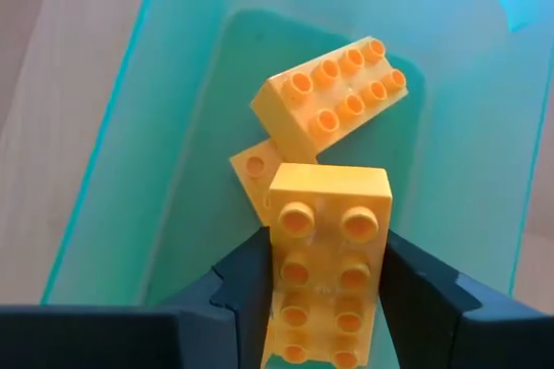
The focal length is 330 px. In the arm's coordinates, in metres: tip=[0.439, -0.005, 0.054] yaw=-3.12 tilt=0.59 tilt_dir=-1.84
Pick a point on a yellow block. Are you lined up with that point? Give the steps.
Yellow block: at (328, 261)
Going straight down, the gripper lands at: (326, 245)
Error right in the image ≈ -0.004 m
Error up in the image ≈ -0.006 m
Image right, in the arm's axes = (cos(yaw), sin(yaw)) = (cos(-3.12), sin(-3.12)) = (-1.000, -0.022)
Image up, in the arm's axes = (-sin(yaw), cos(yaw)) = (0.022, -1.000)
Move = error right * image right + error up * image up = -0.004 * (-1.000, -0.022) + (-0.006) * (0.022, -1.000) = (0.004, 0.006) m
New position = tip + move = (0.439, -0.005) + (0.004, 0.006) = (0.443, 0.001) m
Distance to move = sqrt(0.004^2 + 0.006^2) = 0.007 m
Lined up (within 0.02 m)? 0.007 < 0.02, so yes
